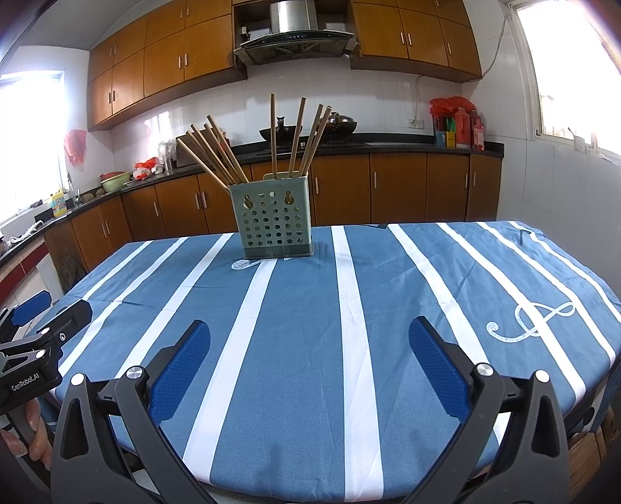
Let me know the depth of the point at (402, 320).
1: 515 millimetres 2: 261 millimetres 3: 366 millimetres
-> 2
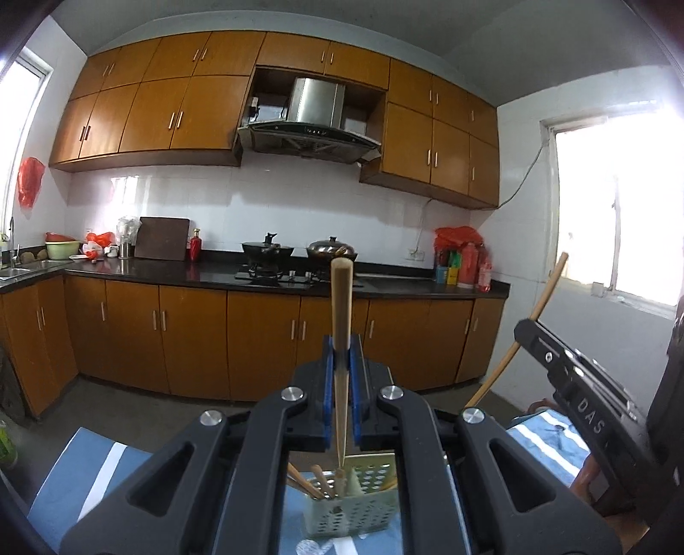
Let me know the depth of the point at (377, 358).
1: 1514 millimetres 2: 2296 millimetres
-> 1
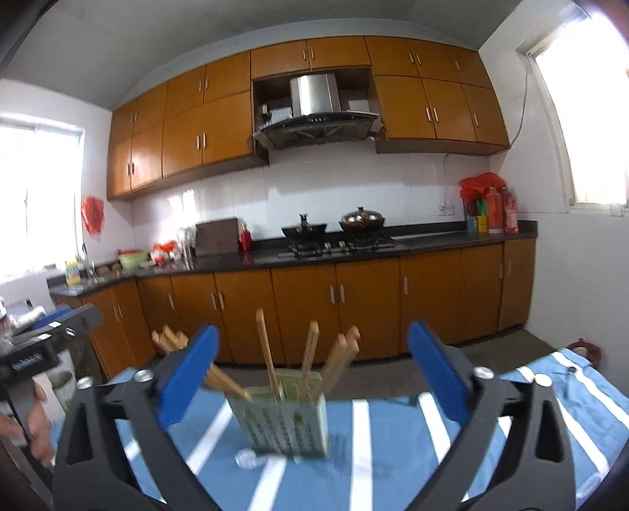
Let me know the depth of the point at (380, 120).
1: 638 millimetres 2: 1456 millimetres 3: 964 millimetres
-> 2
